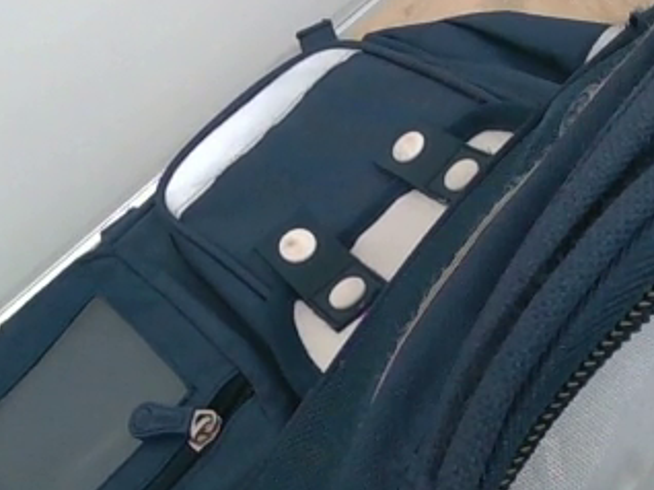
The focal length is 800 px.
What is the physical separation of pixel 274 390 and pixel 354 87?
0.470 ft

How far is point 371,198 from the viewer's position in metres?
0.312

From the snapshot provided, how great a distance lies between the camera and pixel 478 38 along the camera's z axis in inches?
14.58

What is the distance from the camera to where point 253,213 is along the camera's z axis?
0.334 m

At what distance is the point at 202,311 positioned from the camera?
320mm

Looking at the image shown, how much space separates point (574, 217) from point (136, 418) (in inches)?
9.66

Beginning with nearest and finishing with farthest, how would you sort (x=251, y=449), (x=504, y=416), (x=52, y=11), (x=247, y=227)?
(x=504, y=416) < (x=251, y=449) < (x=247, y=227) < (x=52, y=11)

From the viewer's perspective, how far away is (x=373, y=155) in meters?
0.325

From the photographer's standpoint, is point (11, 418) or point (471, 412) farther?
point (11, 418)

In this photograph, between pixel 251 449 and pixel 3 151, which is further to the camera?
pixel 3 151

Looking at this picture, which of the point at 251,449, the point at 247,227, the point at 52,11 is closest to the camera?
the point at 251,449

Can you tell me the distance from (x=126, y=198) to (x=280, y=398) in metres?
0.264

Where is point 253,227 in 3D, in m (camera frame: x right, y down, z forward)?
(-0.028, -0.007, 0.329)

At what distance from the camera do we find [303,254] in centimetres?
30.5

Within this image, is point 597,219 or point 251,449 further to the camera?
point 251,449

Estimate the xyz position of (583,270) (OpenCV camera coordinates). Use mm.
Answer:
(27, 3, 82)

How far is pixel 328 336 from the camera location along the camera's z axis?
283 mm

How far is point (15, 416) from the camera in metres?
0.336

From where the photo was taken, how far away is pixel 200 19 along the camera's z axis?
20.69 inches

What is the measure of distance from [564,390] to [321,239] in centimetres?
22.6

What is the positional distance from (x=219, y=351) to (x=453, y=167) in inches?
4.38

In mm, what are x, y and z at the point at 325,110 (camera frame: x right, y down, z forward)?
(0, -59, 355)
